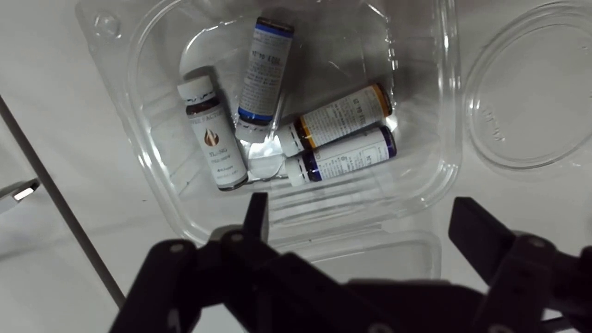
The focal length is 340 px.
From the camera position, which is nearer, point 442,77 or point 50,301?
point 442,77

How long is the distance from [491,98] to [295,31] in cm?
15.1

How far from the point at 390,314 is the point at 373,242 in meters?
0.220

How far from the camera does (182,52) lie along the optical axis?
22.5 cm

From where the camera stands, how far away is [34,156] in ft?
0.808

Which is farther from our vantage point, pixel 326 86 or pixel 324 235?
pixel 324 235

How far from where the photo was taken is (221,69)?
0.230 m

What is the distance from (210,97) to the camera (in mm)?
221

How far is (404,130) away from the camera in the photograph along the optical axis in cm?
25.4

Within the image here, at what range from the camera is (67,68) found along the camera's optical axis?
0.737ft

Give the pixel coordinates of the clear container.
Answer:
(451,106)

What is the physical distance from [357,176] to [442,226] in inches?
3.60

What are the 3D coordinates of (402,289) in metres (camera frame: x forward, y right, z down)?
(0.094, 0.029, 0.034)

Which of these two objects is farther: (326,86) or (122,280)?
(122,280)

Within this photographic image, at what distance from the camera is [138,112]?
0.238m

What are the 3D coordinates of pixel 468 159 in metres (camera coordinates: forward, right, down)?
(0.266, 0.134, -0.007)

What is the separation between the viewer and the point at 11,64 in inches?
8.73

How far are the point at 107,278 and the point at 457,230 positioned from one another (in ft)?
0.923
